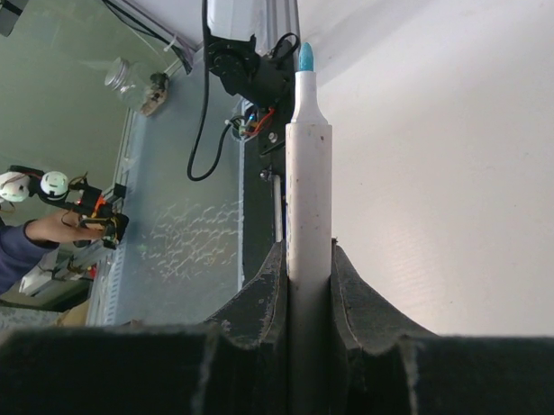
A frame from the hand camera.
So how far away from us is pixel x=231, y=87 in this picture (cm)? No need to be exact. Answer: It's about 53 centimetres away.
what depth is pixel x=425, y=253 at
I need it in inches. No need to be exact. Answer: The depth is 14 inches.
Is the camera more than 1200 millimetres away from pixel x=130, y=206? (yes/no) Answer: no
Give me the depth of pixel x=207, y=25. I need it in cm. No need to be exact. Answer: The depth is 46 centimetres.
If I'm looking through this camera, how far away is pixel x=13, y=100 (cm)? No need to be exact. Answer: Approximately 153 centimetres.
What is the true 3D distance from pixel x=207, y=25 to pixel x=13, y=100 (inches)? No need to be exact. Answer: Estimated: 55 inches.
